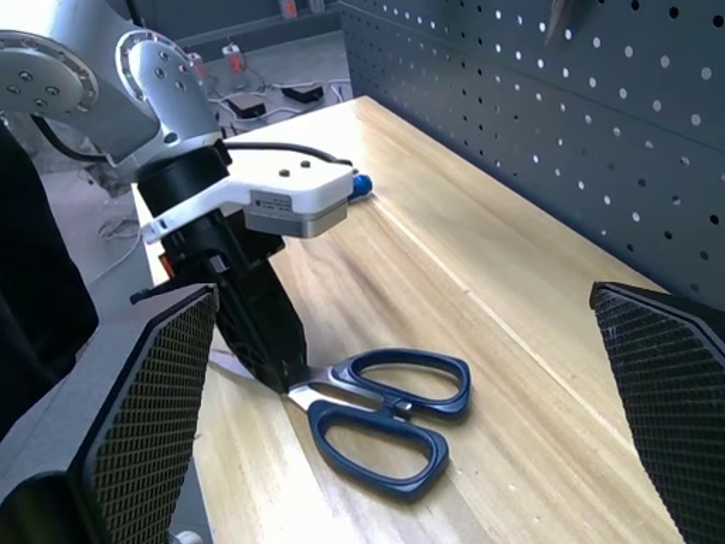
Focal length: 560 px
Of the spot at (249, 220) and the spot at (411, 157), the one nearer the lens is the spot at (249, 220).
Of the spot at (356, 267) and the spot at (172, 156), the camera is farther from the spot at (356, 267).
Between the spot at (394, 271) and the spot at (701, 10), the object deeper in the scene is the spot at (394, 271).
